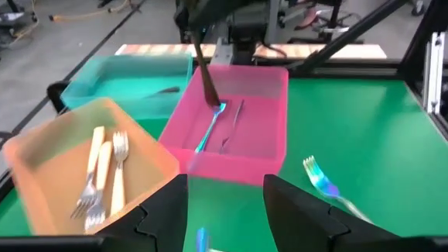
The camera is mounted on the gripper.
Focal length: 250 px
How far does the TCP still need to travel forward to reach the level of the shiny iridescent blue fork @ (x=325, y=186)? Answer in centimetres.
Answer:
23.2
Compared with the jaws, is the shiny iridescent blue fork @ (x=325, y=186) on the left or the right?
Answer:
right
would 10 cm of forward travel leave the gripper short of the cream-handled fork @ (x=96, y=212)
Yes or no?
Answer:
Yes.
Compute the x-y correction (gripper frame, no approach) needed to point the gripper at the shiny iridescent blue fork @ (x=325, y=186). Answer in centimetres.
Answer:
right by 17.2, then down by 13.4
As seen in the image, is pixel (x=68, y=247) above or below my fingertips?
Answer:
Below.
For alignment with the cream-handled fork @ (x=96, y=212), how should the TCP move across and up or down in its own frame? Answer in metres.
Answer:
left by 0.165, then down by 0.164
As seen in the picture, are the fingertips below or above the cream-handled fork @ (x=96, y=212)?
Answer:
Above.
